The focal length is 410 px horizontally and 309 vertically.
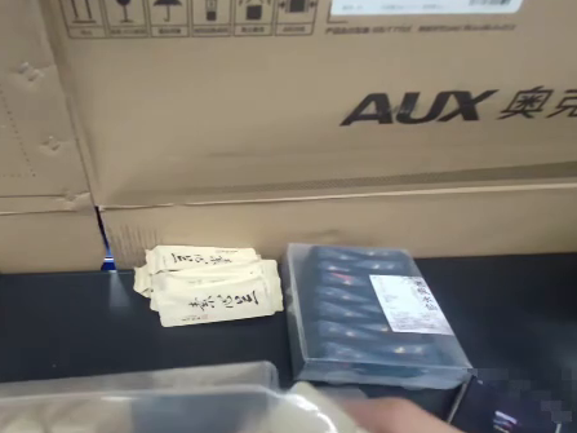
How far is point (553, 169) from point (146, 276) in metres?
0.478

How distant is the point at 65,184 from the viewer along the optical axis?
0.388 meters

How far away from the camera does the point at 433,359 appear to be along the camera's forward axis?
14.79 inches

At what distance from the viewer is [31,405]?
179 millimetres

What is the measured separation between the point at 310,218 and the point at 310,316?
17.1cm

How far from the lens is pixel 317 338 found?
37.1cm

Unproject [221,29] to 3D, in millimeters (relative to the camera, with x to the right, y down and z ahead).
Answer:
(-54, -178, 336)

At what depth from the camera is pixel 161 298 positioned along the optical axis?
0.412 m

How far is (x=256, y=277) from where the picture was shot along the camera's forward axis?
1.454ft

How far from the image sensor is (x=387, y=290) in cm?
45.1

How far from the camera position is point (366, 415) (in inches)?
7.25

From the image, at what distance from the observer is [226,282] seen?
0.430 m

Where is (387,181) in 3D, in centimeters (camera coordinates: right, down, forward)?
(10.1, -4.5, 48.7)

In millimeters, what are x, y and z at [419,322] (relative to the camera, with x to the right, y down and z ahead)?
(126, 138, 413)
